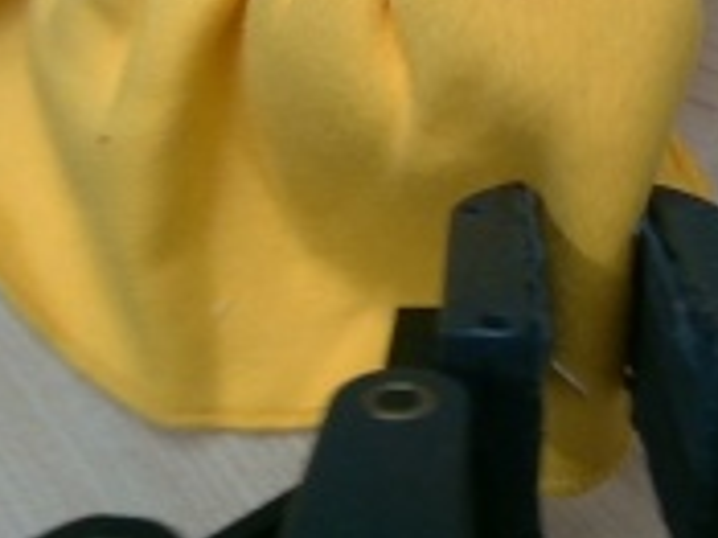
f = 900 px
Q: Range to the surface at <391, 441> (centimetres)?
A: 6.6 cm.
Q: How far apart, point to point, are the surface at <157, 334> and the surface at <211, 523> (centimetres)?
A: 2.8 cm.
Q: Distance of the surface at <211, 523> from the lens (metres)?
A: 0.135 m.
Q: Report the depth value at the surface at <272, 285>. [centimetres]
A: 14.0 cm.
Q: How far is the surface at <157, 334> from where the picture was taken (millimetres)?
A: 136 mm.
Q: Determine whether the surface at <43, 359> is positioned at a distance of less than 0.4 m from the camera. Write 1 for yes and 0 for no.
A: 1
